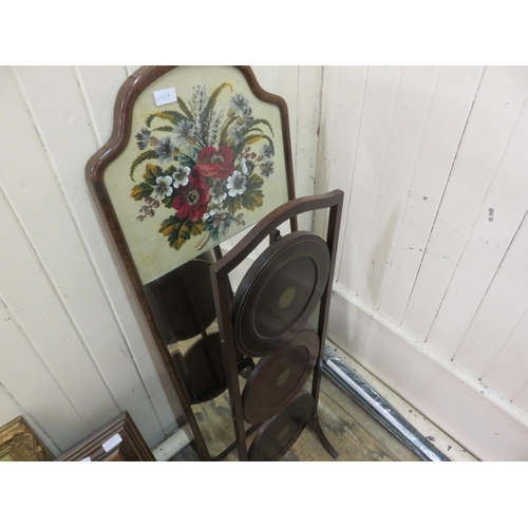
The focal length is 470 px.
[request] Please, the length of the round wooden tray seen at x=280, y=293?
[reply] It's 27.5 centimetres long.
